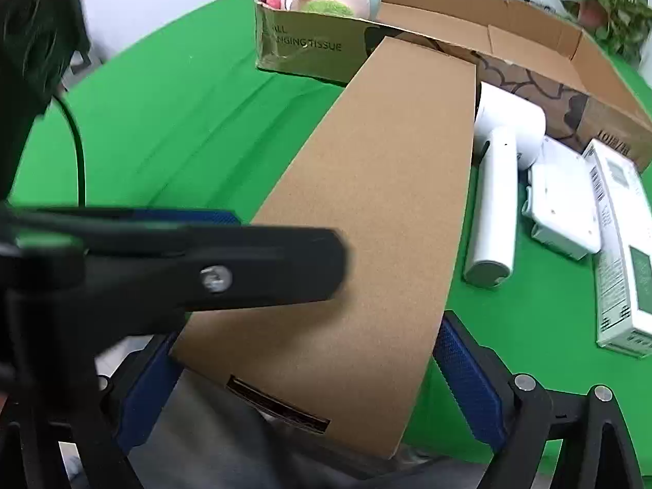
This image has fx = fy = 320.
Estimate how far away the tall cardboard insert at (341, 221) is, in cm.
12.8
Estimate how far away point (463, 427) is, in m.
0.126
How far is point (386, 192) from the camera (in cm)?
13.3
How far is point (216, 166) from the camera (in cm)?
24.1
